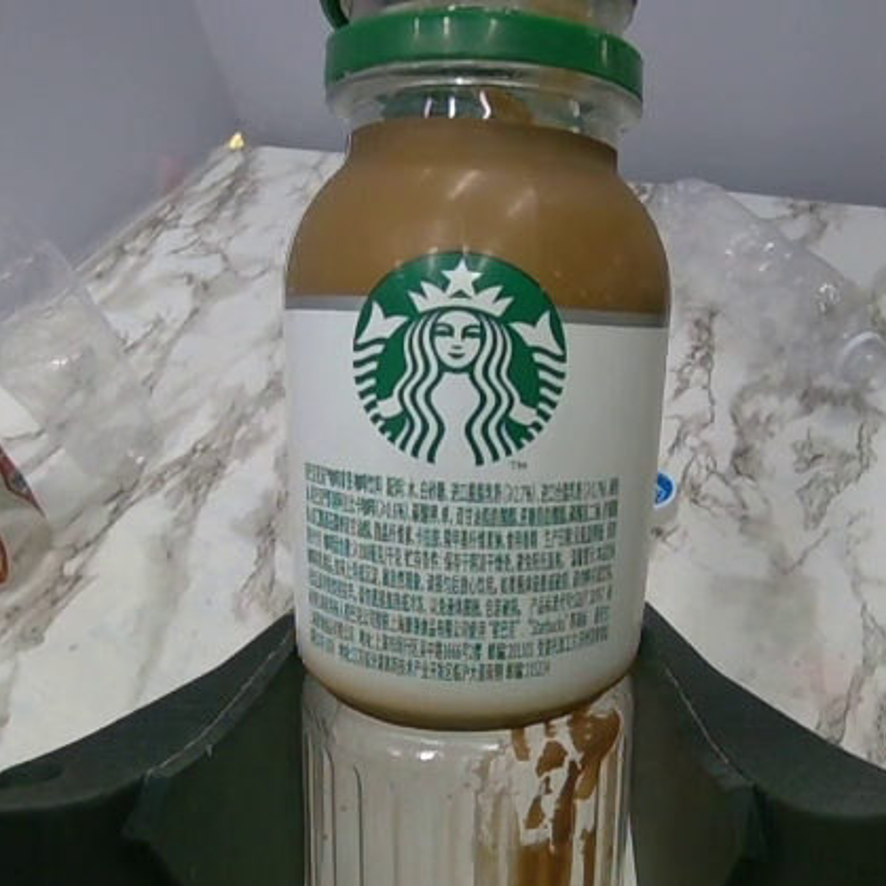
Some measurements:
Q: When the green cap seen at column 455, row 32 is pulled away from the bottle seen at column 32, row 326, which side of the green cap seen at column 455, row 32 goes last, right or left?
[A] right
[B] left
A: B
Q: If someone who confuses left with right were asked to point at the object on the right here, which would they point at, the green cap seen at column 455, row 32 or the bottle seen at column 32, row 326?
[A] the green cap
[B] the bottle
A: B
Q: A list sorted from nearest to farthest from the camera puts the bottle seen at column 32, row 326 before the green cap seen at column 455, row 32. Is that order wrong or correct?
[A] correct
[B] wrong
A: B
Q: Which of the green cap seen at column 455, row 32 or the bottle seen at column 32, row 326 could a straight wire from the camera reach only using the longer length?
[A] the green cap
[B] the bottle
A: B
